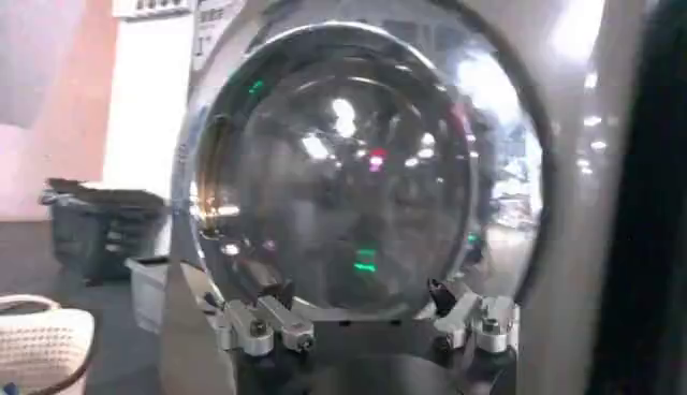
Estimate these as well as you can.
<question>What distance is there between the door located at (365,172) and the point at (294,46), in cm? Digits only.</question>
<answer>21.7</answer>
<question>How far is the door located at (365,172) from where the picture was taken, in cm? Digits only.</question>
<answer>50.7</answer>
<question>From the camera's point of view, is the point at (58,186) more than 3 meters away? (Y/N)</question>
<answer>N</answer>
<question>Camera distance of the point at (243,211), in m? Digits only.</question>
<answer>0.598</answer>
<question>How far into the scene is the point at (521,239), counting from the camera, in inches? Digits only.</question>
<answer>16.5</answer>
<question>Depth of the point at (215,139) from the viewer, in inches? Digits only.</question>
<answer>22.9</answer>
